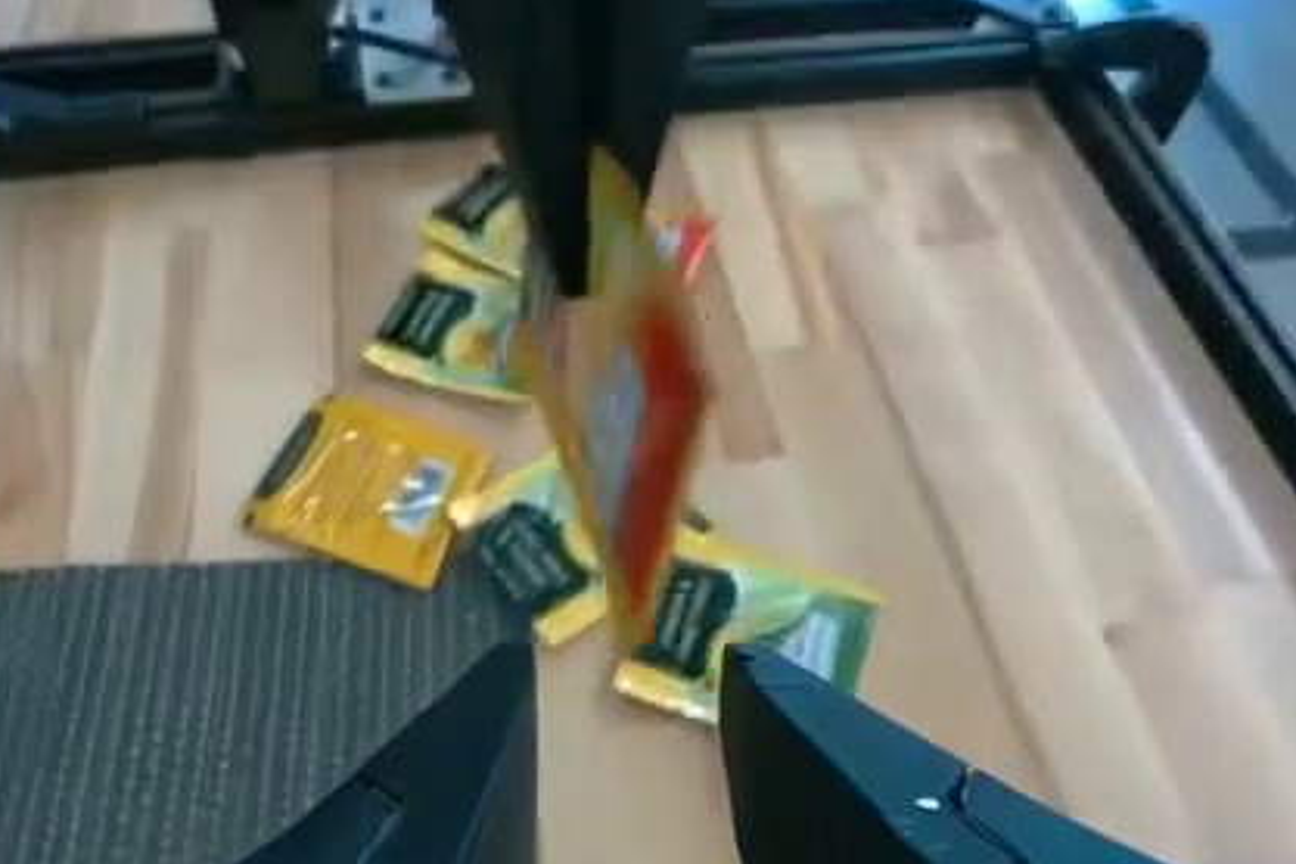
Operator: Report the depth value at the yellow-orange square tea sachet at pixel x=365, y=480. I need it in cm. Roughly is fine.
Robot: 37 centimetres
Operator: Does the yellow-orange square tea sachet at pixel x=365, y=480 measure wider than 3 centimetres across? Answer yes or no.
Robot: Yes
